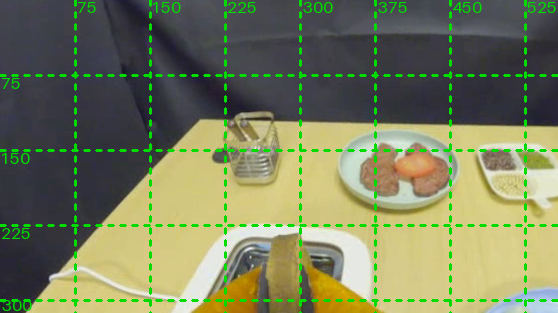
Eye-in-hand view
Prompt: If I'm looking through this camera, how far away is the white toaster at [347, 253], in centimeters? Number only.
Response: 21.1

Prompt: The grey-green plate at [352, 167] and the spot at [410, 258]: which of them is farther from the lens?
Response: grey-green plate at [352, 167]

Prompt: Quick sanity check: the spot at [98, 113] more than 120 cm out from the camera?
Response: no

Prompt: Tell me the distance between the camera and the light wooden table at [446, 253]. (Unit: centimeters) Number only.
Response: 36.7

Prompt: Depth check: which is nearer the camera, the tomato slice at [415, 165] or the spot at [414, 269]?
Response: spot at [414, 269]

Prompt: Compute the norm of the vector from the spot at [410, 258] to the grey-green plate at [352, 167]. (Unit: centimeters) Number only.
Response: 21.9

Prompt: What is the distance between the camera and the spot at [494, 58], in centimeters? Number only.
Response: 59.6

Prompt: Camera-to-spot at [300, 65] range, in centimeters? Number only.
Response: 73.0

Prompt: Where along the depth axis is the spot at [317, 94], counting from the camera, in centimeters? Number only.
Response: 76.5

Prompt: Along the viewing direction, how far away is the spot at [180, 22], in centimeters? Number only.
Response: 71.2

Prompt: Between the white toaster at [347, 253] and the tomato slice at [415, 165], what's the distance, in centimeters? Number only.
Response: 34.5

